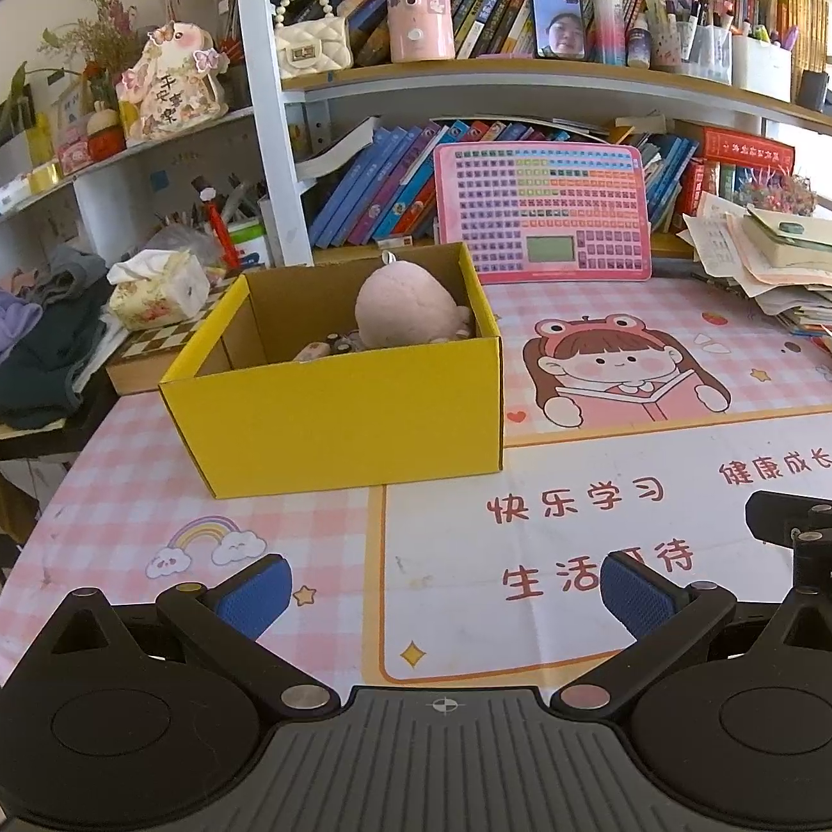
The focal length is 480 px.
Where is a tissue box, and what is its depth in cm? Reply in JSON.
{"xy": [155, 287], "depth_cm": 50.9}
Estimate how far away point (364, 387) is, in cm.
30.9
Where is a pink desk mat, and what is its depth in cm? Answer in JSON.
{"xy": [573, 513], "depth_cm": 33.6}
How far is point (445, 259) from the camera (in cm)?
46.5
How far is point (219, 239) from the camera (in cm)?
63.7
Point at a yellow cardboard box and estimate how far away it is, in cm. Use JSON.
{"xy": [344, 415], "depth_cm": 32.3}
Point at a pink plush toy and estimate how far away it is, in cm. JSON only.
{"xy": [397, 304], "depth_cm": 39.0}
